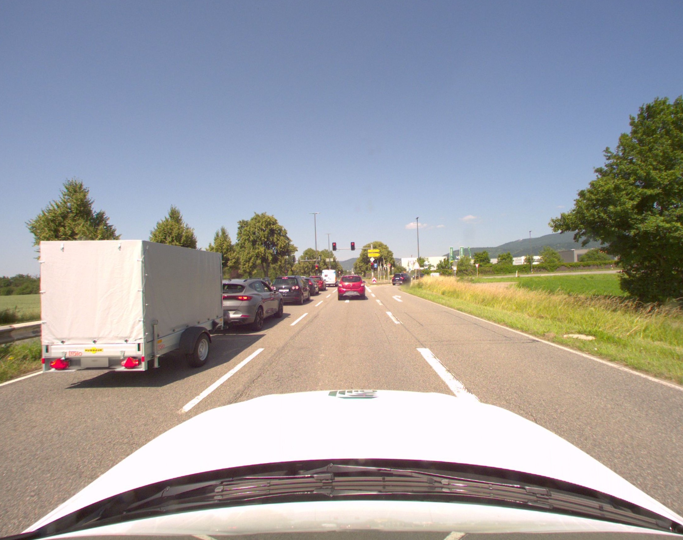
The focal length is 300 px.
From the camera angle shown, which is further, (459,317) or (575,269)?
(575,269)

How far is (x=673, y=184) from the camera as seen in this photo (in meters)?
11.3

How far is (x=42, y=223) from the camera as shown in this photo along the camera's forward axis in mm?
21991

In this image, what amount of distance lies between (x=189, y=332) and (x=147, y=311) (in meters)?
0.97

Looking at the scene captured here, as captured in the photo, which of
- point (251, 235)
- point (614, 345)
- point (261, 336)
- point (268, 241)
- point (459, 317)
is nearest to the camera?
point (614, 345)

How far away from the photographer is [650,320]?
7.45 meters

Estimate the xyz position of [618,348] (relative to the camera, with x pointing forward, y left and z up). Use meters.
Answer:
(5.57, -5.29, -1.48)

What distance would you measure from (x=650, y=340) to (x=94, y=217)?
32355mm

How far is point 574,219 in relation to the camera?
14269mm

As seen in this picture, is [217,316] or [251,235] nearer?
[217,316]

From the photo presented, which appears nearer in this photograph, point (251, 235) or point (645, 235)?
point (645, 235)

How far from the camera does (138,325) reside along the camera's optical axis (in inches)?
163

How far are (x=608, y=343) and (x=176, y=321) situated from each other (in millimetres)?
8115

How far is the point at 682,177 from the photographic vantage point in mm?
11050

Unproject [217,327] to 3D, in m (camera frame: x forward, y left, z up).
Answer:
(6.41, 2.64, -1.22)

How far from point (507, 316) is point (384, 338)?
5.15m

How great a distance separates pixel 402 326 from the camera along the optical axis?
28.6ft

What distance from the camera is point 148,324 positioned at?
4.22 metres

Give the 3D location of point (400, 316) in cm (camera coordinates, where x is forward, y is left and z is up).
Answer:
(1076, -212, -166)

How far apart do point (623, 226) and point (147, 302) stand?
17761mm

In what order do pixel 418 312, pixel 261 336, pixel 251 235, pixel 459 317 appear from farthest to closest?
pixel 251 235
pixel 418 312
pixel 459 317
pixel 261 336

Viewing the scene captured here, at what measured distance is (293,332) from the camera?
8.12m

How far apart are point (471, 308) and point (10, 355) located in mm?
13228
